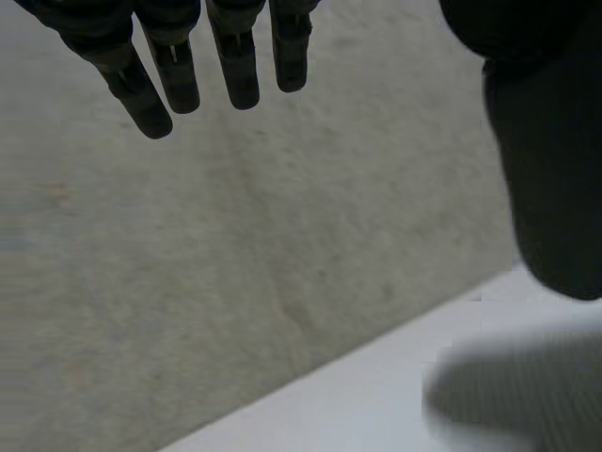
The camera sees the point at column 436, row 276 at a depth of 72.6 centimetres.
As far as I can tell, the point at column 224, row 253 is 60.2 centimetres from the camera.
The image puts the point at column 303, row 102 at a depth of 65.7 centimetres.
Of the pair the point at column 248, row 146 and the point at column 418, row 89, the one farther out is the point at column 418, row 89.
